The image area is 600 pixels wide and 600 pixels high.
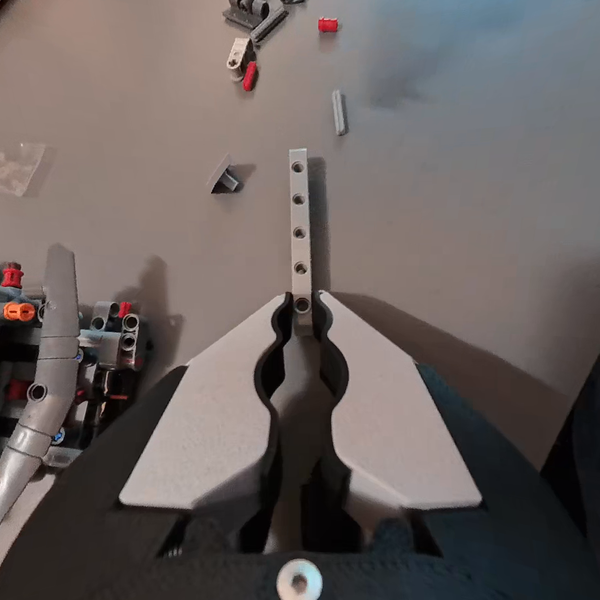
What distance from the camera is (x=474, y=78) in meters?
0.184

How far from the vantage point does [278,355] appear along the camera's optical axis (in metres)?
0.102

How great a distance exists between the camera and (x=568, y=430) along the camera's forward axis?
0.135m

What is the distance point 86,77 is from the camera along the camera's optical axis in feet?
0.735

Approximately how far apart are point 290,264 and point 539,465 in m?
0.126

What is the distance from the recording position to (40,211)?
0.652ft

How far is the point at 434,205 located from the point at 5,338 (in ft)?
0.666

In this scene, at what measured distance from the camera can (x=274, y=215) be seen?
177 mm

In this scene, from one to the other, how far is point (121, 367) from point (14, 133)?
0.550 feet

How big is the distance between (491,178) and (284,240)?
0.316 ft

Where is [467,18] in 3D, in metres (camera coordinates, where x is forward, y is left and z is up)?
(0.195, -0.084, 0.139)

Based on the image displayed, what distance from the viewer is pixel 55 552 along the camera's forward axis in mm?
53

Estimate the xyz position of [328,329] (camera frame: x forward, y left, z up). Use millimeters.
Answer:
(109, -9, -10)

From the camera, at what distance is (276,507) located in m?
0.135

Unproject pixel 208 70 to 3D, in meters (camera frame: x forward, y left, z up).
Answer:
(0.212, 0.051, 0.124)

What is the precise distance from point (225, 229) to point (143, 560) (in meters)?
0.147

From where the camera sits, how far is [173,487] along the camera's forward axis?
0.062 meters
